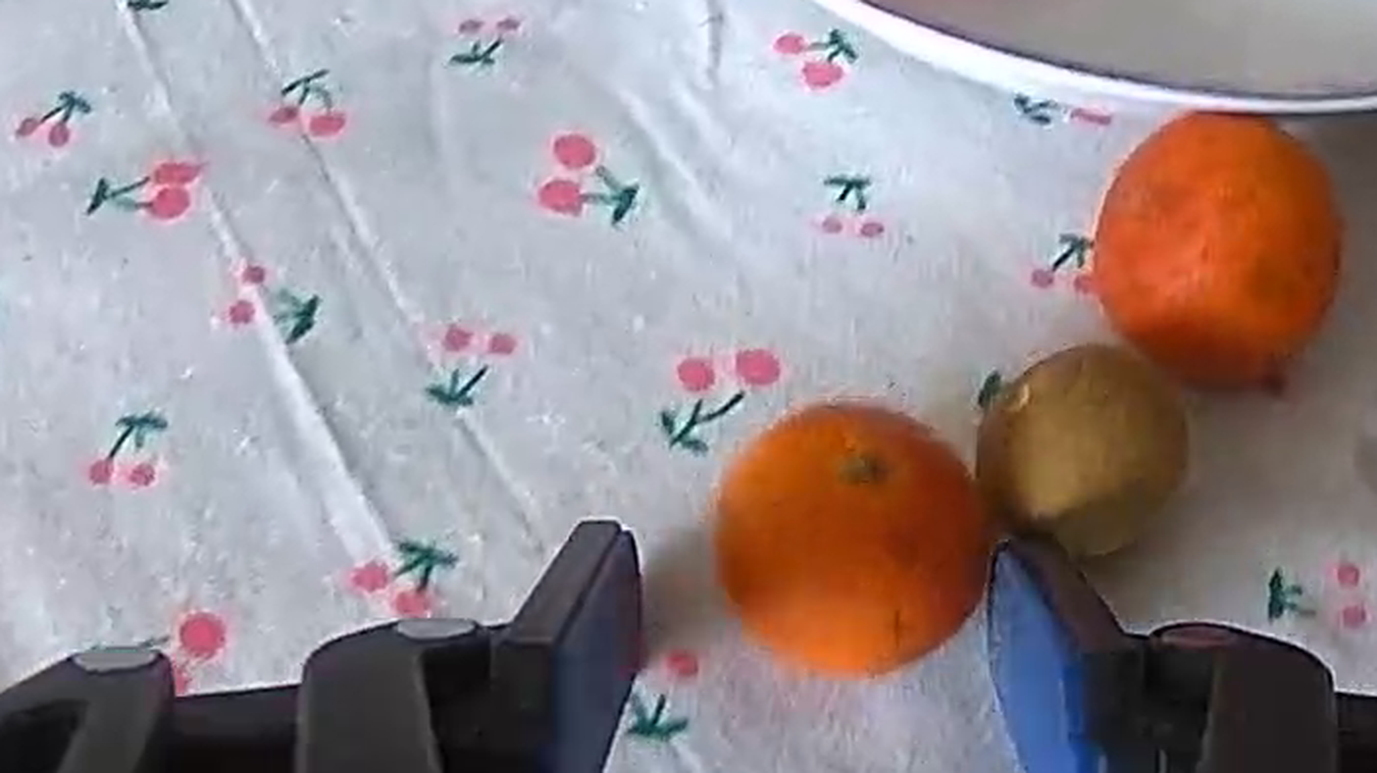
Along the camera's left-right direction, which way would the small round orange mandarin at (850, 534) have to move to get farther from the brownish-green round kiwi-like fruit at (1081, 446): right or left?
left
Coming at the small round orange mandarin at (850, 534) from the same side as the brownish-green round kiwi-like fruit at (1081, 446): is that the left or right in the camera image?
right
Sweeping a ruler's edge bottom-to-top across the picture, which object does it meet first, the larger orange tangerine at (1219, 252) or the small round orange mandarin at (850, 534)?
the small round orange mandarin
